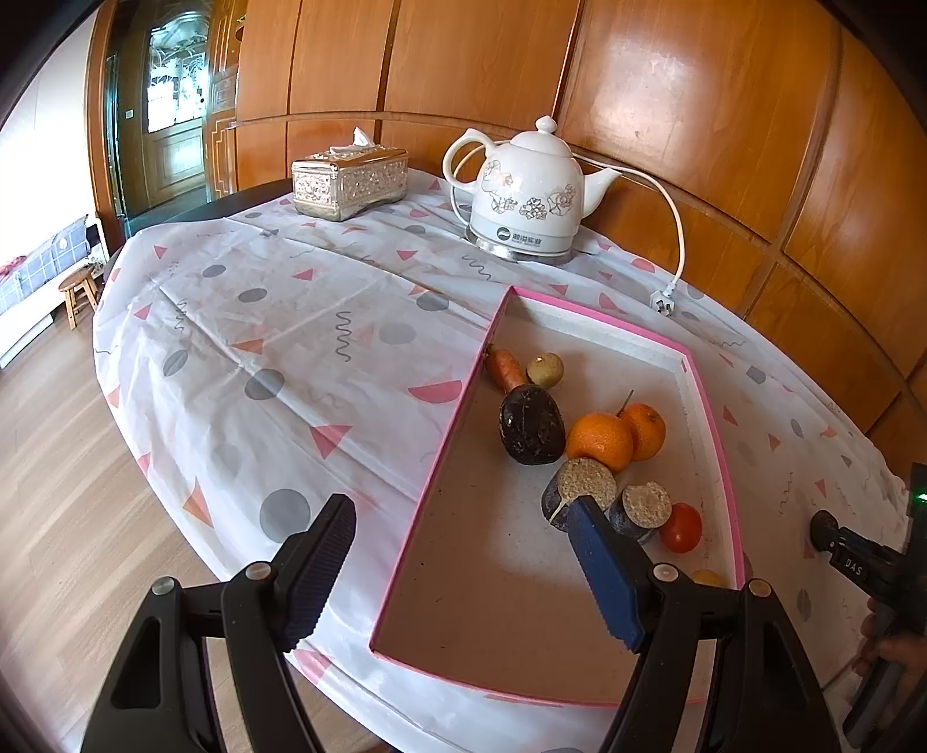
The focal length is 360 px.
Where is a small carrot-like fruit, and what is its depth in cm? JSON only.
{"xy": [503, 367], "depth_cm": 24.1}
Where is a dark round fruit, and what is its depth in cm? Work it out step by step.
Location: (532, 432)
Edges: (533, 385), (533, 464)
Apparent size = 464 - 385 = 79 px
True size ≈ 4.5 cm
Distance = focal length * true size / apparent size = 360 * 4.5 / 79 = 20.5 cm
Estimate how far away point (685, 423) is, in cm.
25.7
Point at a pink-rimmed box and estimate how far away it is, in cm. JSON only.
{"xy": [487, 605], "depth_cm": 14.9}
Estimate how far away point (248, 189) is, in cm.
57.5
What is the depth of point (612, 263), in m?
0.47
